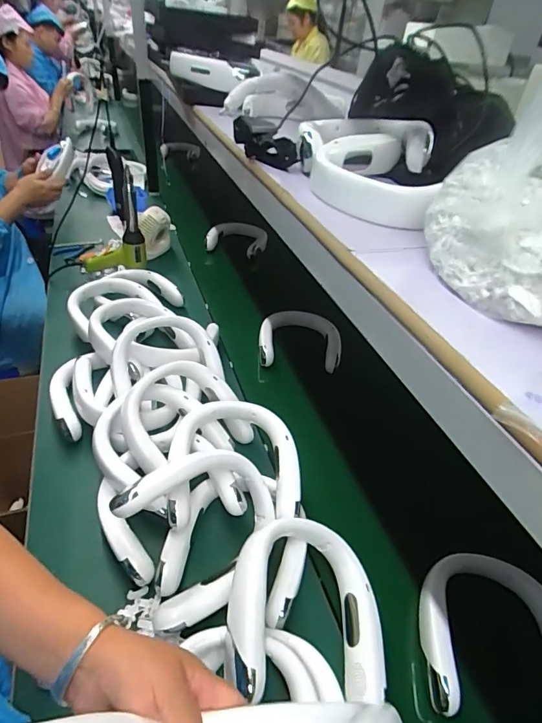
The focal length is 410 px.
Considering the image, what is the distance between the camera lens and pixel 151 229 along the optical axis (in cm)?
120.1

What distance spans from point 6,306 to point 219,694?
4.381 feet

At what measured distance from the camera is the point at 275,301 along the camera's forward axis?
1274 millimetres

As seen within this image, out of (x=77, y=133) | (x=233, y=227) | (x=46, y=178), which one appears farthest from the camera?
(x=77, y=133)

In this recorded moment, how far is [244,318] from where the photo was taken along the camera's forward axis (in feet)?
4.413

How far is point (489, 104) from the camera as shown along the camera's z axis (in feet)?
1.961

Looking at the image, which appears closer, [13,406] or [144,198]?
[13,406]

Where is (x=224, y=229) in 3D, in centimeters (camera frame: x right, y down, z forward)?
(-16.6, -47.2, 146.0)

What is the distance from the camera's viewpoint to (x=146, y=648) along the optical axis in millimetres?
301

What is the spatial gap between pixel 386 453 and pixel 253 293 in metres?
0.721

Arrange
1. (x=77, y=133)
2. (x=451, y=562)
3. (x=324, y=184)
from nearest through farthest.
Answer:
1. (x=324, y=184)
2. (x=451, y=562)
3. (x=77, y=133)

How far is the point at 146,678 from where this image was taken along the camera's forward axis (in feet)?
0.934

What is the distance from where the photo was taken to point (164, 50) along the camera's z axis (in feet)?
3.792

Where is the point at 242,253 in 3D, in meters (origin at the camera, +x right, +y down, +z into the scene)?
(-0.106, -0.399, 1.501)

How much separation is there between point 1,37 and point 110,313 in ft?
6.404

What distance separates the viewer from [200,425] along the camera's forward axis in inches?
26.93

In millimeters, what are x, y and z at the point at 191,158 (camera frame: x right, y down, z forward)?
(-417, -1059, 2127)

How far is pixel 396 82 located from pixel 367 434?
25.23 inches

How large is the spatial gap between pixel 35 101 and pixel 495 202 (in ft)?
7.937

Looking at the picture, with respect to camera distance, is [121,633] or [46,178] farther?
[46,178]

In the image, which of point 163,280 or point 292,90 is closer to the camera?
point 292,90

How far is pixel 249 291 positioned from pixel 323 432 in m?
0.602

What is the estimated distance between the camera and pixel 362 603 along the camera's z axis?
0.536 metres
